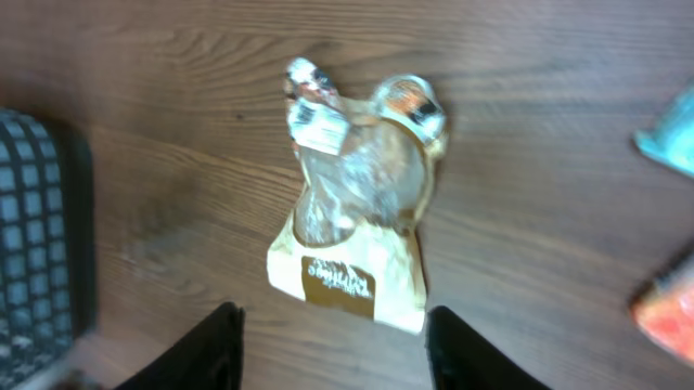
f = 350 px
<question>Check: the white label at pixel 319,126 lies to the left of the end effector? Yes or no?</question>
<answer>Yes.</answer>
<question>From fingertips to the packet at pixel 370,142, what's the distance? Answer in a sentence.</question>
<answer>Right now, the packet at pixel 370,142 is 0.196 metres from the gripper tips.</answer>
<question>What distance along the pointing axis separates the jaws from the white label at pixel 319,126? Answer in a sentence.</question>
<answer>Projected onto the approach axis, the distance from the fingertips to the white label at pixel 319,126 comes to 0.198 metres.</answer>
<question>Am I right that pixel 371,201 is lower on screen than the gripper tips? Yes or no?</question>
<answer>No.</answer>
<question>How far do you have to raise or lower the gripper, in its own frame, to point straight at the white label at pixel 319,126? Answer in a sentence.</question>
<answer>Measured in the wrist cam image, the white label at pixel 319,126's vertical distance from the end effector's aim line is 0.005 metres up.</answer>
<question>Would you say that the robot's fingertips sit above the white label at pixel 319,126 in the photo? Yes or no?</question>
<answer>No.</answer>
